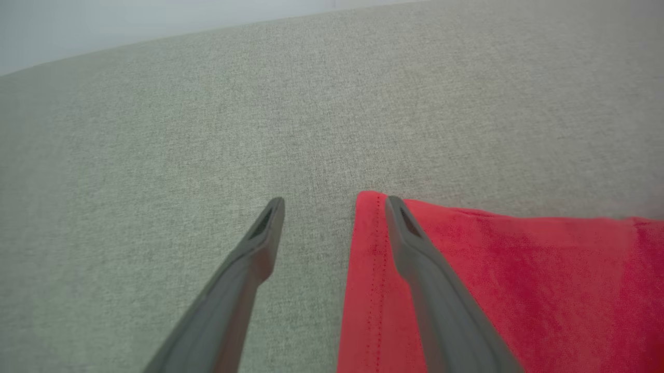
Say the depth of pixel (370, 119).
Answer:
about 16.7 centimeters
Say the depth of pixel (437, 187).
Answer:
about 14.8 centimeters
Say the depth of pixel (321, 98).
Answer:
about 17.5 centimeters
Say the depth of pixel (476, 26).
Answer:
about 21.2 centimeters
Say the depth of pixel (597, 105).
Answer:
about 17.3 centimeters
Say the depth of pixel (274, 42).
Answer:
about 20.5 centimeters
